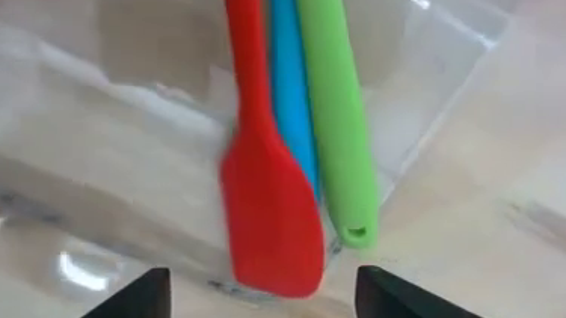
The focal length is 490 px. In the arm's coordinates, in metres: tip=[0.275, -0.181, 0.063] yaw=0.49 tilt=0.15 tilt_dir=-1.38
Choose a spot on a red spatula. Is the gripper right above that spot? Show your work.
Red spatula: at (266, 199)
Where the gripper would land: (267, 177)
Error right in the picture ≈ 0.000 m
Error up in the picture ≈ -0.009 m
Picture right, in the arm's axes = (cos(yaw), sin(yaw)) = (cos(0.49), sin(0.49)) = (0.882, 0.471)
Picture up, in the arm's axes = (-sin(yaw), cos(yaw)) = (-0.471, 0.882)
Move = error right × picture right + error up × picture up = 0.000 × (0.882, 0.471) + (-0.009) × (-0.471, 0.882) = (0.004, -0.008) m
Goal = tip + move = (0.275, -0.181) + (0.004, -0.008) = (0.279, -0.189) m
Length of the move = √(0.004² + (-0.008)²) = 0.009 m
Lined up (within 0.02 m)? 0.009 < 0.02, so yes
